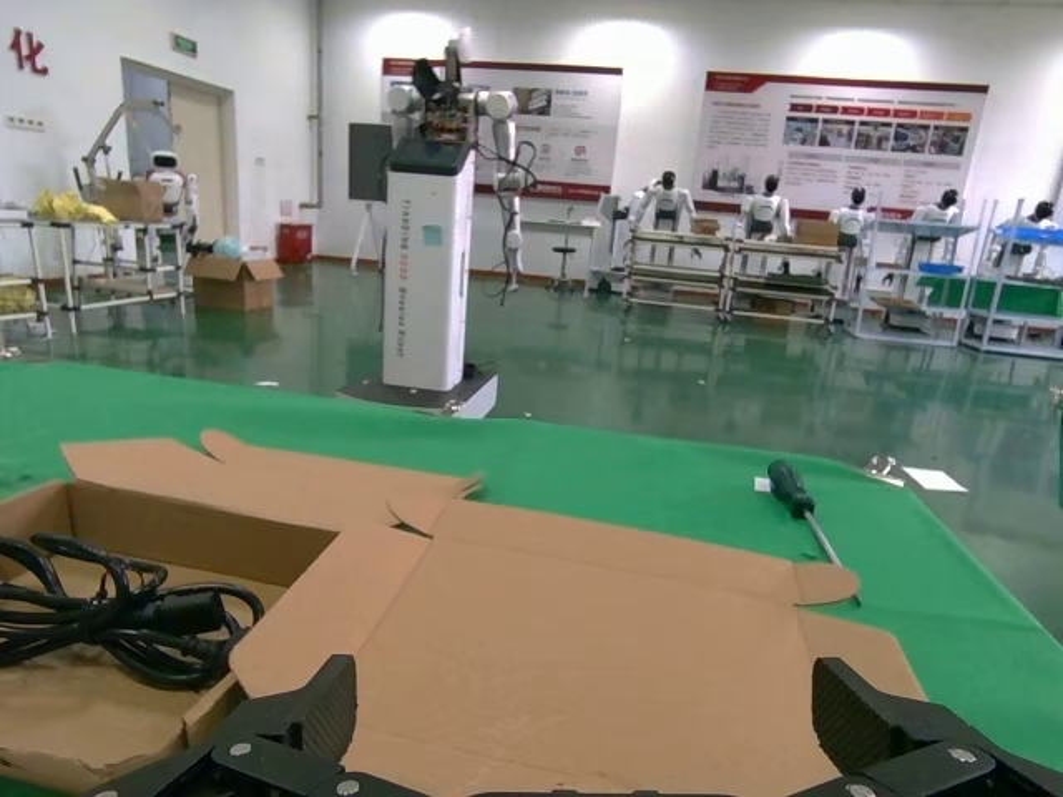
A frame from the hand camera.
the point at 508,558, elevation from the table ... 59 millimeters
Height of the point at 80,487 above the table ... 50 millimeters
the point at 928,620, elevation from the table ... 0 millimeters
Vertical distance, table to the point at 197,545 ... 21 millimeters
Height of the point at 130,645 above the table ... 22 millimeters
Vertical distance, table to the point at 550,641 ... 53 millimeters
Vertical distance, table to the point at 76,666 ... 0 millimeters
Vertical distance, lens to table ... 277 millimeters
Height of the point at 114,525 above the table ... 25 millimeters
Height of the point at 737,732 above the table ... 47 millimeters
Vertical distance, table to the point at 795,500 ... 16 millimeters
